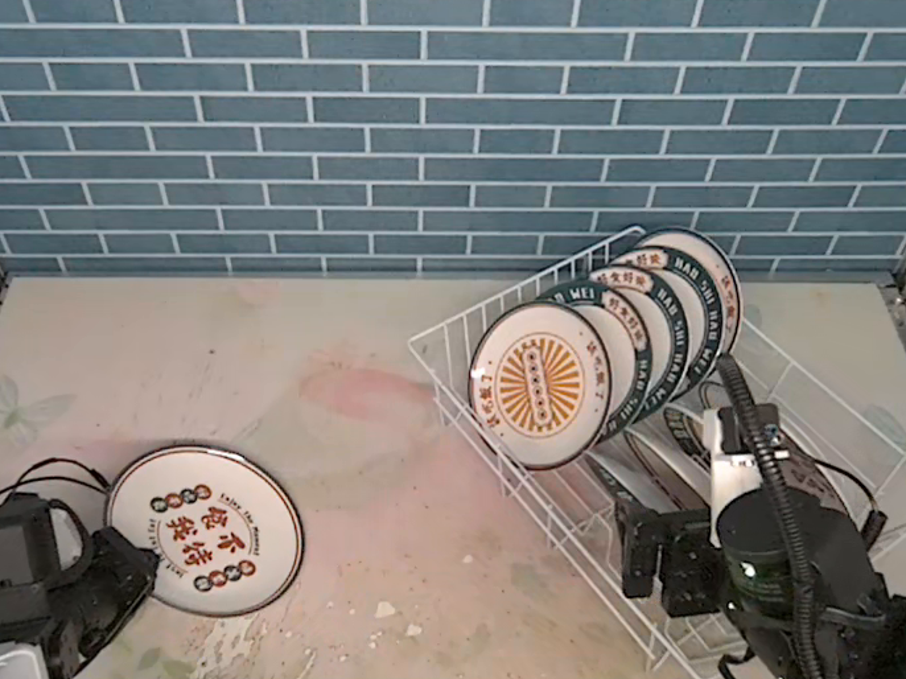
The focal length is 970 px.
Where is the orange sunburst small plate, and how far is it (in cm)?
(542, 379), 103.6 cm
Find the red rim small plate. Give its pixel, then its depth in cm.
(727, 279), 102.9 cm
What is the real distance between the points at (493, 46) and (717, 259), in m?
0.327
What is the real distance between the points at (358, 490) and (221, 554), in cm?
16.5
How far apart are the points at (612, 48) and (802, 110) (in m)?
0.238
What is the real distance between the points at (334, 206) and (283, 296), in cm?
13.4
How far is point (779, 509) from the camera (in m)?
0.476
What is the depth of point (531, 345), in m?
1.045
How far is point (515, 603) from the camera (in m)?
0.955
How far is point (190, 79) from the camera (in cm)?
104.9
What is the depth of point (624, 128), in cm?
110.7
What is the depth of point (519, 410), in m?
1.051
